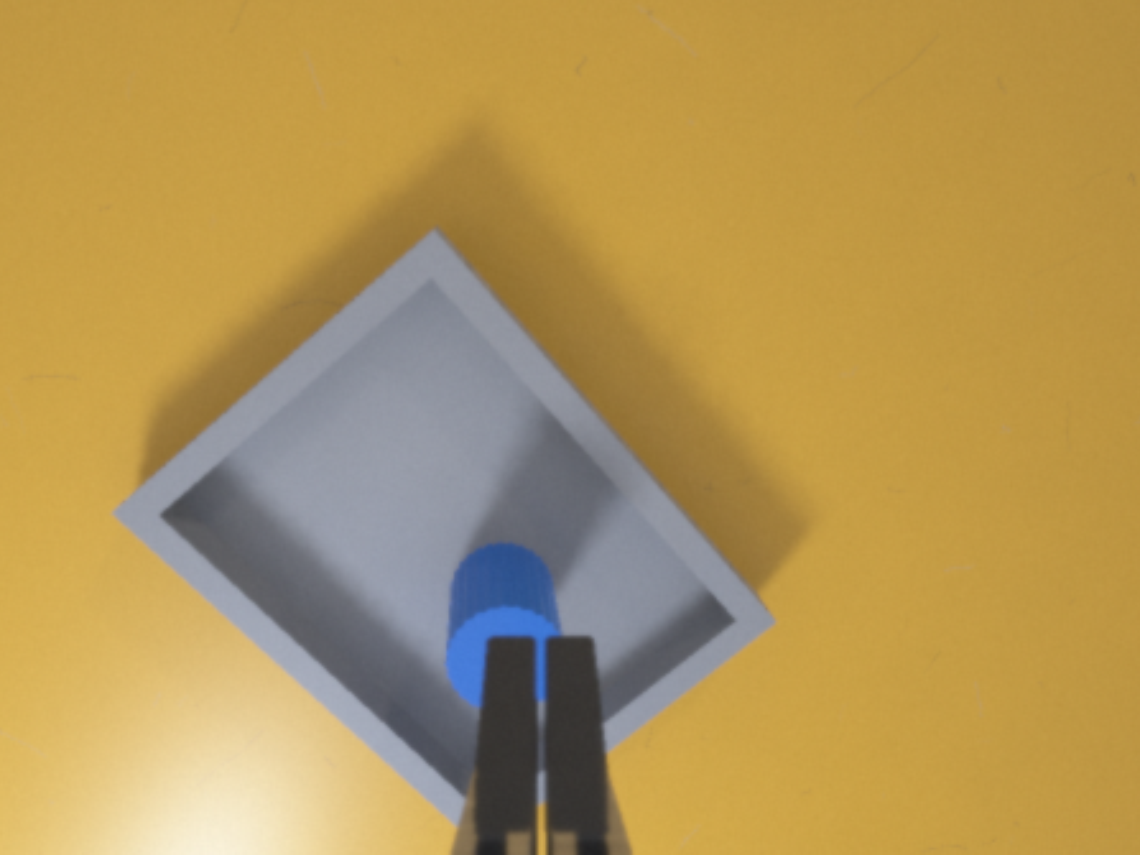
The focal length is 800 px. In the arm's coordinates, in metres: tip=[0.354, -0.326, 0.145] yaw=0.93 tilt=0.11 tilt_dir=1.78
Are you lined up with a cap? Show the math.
Cap: at (496, 606)
Where the gripper would land: (517, 492)
Error right in the picture ≈ -0.006 m
Error up in the picture ≈ -0.013 m
Picture right, in the arm's axes = (cos(yaw), sin(yaw)) = (cos(0.93), sin(0.93)) = (0.598, 0.802)
Picture up, in the arm's axes = (-sin(yaw), cos(yaw)) = (-0.802, 0.598)
Move = error right · picture right + error up · picture up = -0.006 · (0.598, 0.802) + (-0.013) · (-0.802, 0.598) = (0.007, -0.013) m
Target = tip + move = (0.354, -0.326) + (0.007, -0.013) = (0.361, -0.339) m
Distance to move = √(0.007² + (-0.013)²) = 0.015 m
Lined up (within 0.02 m)? 0.015 < 0.02, so yes
